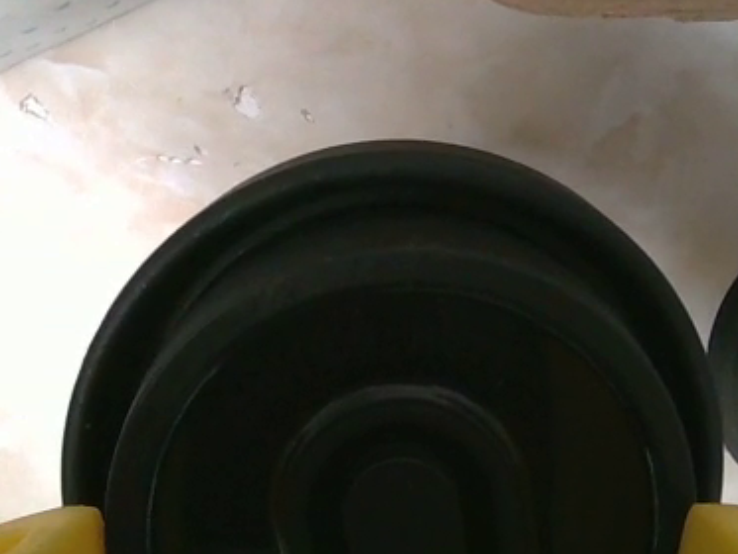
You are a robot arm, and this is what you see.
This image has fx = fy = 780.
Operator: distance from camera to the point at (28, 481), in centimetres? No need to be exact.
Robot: 22 centimetres
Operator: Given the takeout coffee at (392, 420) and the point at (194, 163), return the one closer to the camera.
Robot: the takeout coffee at (392, 420)
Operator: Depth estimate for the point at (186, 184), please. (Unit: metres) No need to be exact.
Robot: 0.21 metres
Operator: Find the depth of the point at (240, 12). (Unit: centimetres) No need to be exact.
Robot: 20 centimetres
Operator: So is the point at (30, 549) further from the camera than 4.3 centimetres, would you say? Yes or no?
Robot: yes
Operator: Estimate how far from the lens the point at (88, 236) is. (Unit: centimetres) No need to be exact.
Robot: 21 centimetres
